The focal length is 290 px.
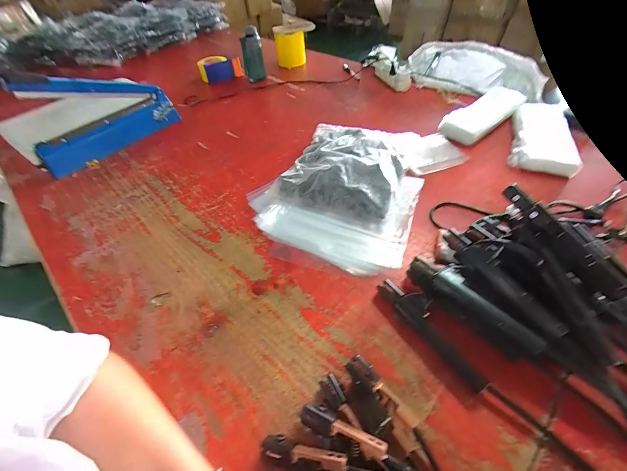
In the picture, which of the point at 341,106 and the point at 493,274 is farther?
the point at 341,106

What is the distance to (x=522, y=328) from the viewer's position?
0.389 meters

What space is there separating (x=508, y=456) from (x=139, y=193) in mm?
860

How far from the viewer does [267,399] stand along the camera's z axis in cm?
40.8

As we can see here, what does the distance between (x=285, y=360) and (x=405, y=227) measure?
35.0cm

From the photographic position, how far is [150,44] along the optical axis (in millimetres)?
1425

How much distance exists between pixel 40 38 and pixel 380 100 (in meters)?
1.709

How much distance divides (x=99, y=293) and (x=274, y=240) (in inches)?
13.22

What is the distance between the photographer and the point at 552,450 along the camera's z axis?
1.144 feet

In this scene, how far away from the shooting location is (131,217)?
661 mm

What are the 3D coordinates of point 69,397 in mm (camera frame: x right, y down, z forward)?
(-222, 147, 262)

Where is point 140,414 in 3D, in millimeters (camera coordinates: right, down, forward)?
(-175, 180, 291)

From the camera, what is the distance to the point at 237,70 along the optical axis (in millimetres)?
1295

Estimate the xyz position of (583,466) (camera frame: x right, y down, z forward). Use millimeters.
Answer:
(317, 270, 339)

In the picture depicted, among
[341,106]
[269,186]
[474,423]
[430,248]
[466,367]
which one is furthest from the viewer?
[341,106]

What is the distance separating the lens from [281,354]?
1.469ft

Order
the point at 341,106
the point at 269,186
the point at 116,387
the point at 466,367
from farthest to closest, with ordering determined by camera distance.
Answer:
the point at 341,106 > the point at 269,186 > the point at 466,367 > the point at 116,387

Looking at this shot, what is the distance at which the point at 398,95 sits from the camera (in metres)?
1.058

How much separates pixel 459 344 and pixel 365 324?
139mm

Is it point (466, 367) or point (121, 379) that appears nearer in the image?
point (121, 379)

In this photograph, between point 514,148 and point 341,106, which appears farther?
point 341,106

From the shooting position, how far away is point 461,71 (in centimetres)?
122.1

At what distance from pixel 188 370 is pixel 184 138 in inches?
27.65
